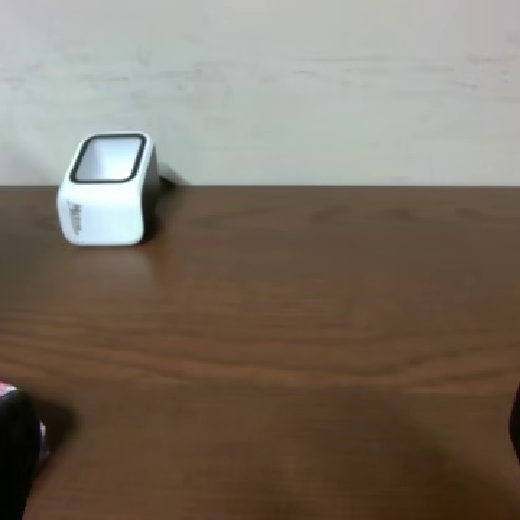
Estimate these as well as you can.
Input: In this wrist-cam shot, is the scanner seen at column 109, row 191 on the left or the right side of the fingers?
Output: Left, no doubt.
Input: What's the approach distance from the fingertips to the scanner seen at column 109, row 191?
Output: 0.372 m ahead.
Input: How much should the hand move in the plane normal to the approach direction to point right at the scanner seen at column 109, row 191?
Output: The gripper should go 0.157 m left and 0.060 m down.
